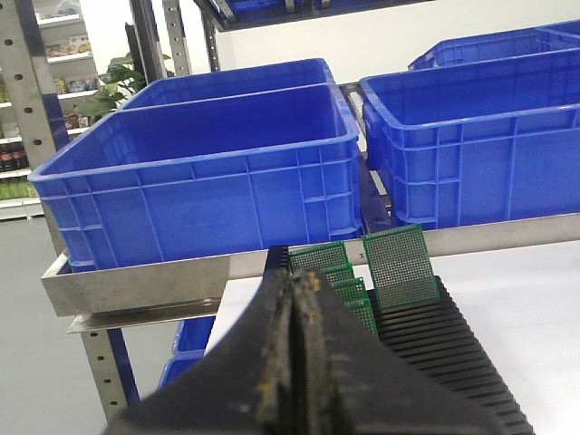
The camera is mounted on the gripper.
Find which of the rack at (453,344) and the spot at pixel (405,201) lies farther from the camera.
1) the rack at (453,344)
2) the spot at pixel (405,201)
2)
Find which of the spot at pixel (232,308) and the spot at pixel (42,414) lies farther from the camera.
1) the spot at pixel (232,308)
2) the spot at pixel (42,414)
2)
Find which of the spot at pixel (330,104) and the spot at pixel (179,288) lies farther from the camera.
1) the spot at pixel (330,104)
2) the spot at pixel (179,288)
1)
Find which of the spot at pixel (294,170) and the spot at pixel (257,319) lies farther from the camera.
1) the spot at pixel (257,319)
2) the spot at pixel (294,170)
2)
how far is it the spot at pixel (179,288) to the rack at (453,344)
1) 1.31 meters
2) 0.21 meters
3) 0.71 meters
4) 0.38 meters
4)
